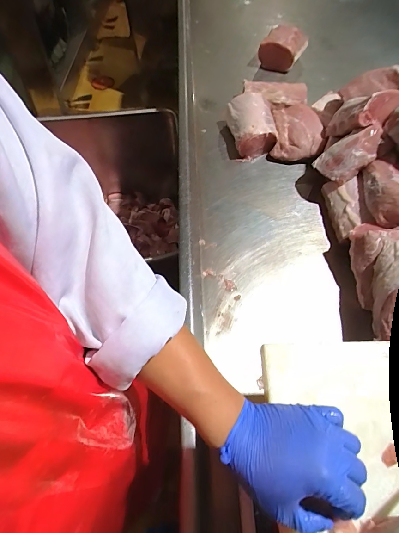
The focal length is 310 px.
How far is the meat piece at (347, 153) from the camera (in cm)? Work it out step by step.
Edge pixels: (322, 175), (382, 129)
Actual size ≈ 16.8 cm
Size in pixels = √((382 − 322)² + (175 − 129)²) = 76 px
Distance from the camera = focal length × actual size ÷ size in pixels = 310 × 16.8 ÷ 76 = 68.5 cm
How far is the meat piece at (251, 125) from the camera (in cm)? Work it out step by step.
Edge pixels: (240, 94), (264, 155)
Actual size ≈ 17.3 cm
Size in pixels = √((264 − 240)² + (155 − 94)²) = 66 px
Distance from the camera = focal length × actual size ÷ size in pixels = 310 × 17.3 ÷ 66 = 81.3 cm
